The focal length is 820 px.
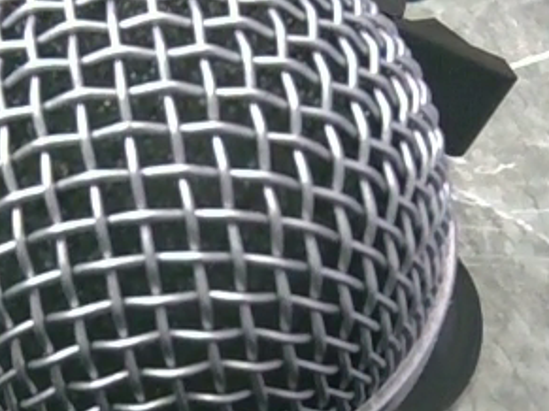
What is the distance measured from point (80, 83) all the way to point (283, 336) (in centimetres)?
2.6

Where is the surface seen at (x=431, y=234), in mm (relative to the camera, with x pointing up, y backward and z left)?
(-3, -77, -15)

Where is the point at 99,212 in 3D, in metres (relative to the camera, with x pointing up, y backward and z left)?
(-0.001, -0.062, 0.013)

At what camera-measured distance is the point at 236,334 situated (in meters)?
0.064

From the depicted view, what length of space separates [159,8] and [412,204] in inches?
1.08

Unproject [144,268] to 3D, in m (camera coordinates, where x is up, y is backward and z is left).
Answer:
(-0.005, -0.062, 0.010)

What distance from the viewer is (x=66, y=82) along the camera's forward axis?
65 millimetres

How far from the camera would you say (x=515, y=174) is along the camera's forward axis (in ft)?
1.376

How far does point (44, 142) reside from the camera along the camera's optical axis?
0.209 feet

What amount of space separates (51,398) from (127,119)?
23 millimetres

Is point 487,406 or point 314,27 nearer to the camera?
point 314,27

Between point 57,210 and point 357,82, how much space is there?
27 mm

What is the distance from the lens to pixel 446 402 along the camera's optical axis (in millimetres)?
375

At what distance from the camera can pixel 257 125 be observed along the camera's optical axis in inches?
2.57

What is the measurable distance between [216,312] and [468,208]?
0.366 m

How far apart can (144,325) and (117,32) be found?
0.024 m

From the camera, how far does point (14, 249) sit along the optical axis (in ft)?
0.206

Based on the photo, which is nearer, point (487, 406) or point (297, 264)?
point (297, 264)

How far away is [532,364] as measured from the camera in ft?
1.242

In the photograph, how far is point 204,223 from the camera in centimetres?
6.3
